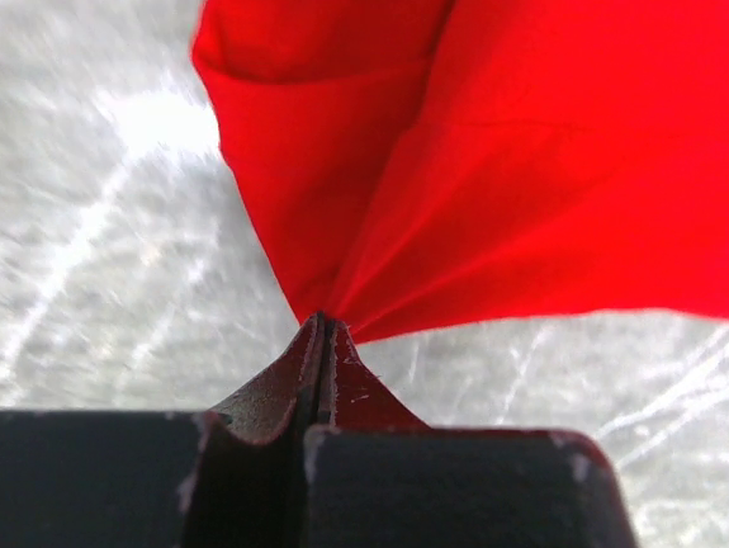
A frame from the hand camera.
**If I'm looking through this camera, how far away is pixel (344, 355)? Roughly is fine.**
111 mm.

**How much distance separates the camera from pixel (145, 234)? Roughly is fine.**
156 mm.

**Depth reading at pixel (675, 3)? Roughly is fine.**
117 mm.

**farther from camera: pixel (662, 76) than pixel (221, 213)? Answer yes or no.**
No.

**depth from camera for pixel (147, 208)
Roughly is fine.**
151 mm.

